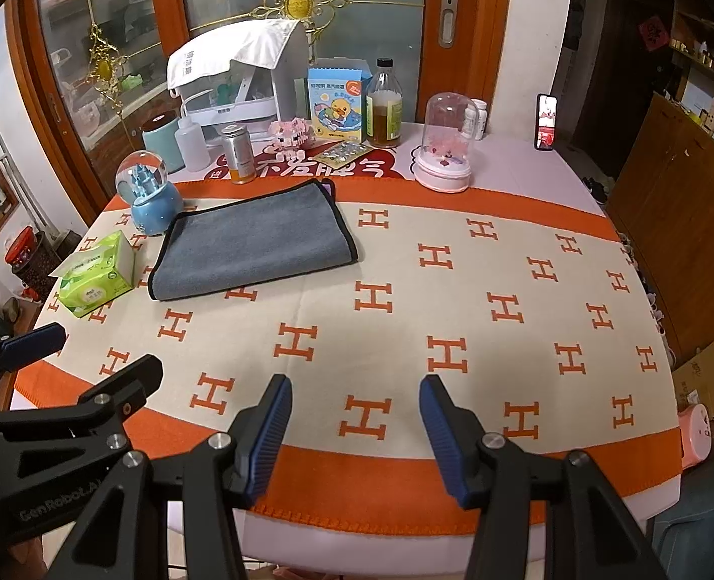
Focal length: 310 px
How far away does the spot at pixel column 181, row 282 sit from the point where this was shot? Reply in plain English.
The estimated depth of the spot at pixel column 181, row 282 from the camera is 37.1 cm.
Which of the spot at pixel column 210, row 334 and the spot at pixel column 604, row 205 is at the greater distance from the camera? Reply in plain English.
Comparing the spot at pixel column 210, row 334 with the spot at pixel column 604, row 205, the object at greater depth is the spot at pixel column 604, row 205.
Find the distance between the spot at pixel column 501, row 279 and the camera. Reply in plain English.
From the look of it, the spot at pixel column 501, row 279 is 40.2 cm from the camera.
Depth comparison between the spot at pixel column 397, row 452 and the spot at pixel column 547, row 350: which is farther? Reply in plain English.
Given the spot at pixel column 397, row 452 and the spot at pixel column 547, row 350, the farther one from the lens is the spot at pixel column 547, row 350.
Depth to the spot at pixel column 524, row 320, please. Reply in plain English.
The distance between the lens and the spot at pixel column 524, row 320 is 36.1 cm.
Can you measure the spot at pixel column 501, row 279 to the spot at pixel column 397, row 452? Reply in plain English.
distance from the spot at pixel column 501, row 279 to the spot at pixel column 397, row 452 is roughly 27.3 cm
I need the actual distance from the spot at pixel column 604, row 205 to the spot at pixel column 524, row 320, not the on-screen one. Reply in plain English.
The direct distance between the spot at pixel column 604, row 205 and the spot at pixel column 524, row 320 works out to 229.1 cm.
